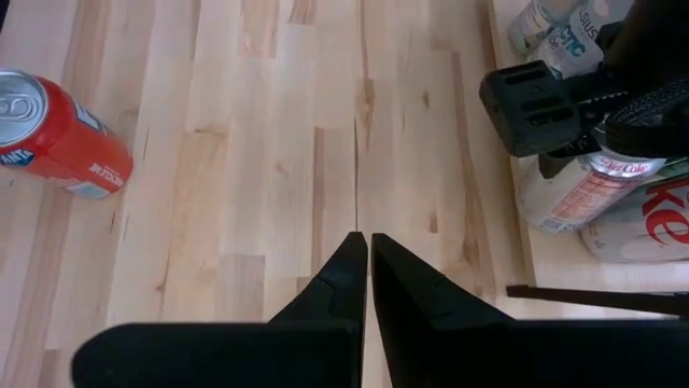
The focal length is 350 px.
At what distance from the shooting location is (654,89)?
0.569 ft

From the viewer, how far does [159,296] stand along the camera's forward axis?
31.3cm

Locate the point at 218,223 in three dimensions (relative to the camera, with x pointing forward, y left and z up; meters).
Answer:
(0.336, 0.120, -0.031)

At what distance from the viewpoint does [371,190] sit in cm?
36.6

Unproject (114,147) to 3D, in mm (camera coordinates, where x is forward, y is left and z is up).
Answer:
(298, 197, 38)

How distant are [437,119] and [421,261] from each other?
1.122 feet

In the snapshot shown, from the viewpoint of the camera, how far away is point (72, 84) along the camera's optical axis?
1.141 ft

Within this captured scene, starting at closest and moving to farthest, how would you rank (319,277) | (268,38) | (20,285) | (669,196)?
(319,277), (669,196), (20,285), (268,38)

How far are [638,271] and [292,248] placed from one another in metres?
0.337

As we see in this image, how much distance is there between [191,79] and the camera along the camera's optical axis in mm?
368

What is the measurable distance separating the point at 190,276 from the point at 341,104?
233 mm

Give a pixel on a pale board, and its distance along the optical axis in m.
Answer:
(560, 269), 0.324 m

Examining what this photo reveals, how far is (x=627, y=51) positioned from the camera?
0.176 m

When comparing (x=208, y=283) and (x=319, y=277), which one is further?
(x=208, y=283)

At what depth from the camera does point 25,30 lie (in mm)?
355

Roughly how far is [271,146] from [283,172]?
32 millimetres

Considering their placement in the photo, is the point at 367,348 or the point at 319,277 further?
the point at 367,348

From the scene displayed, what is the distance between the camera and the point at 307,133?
1.220ft
